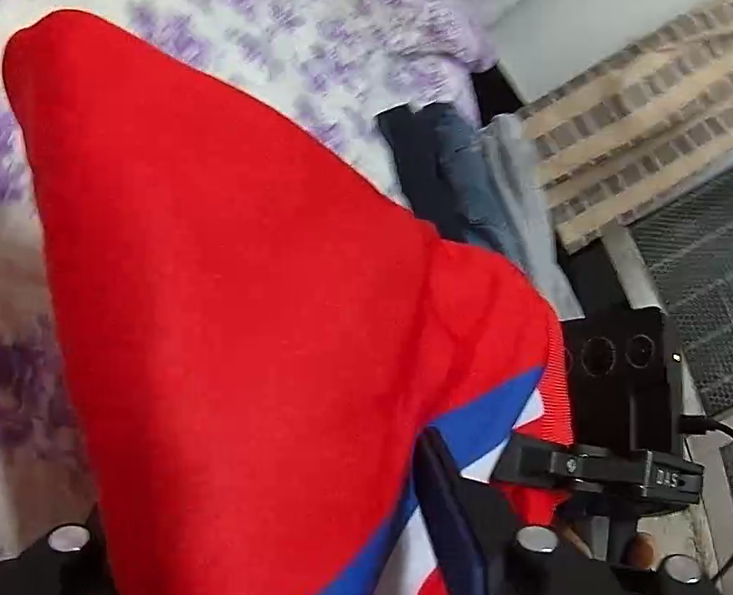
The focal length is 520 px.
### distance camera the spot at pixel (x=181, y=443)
About 0.069 metres.

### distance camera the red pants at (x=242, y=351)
About 0.081 metres.

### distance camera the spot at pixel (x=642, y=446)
About 0.195 metres.

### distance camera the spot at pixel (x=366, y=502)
About 0.092 metres.

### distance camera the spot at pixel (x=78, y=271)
About 0.072 metres.

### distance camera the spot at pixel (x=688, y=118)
About 0.788 metres.

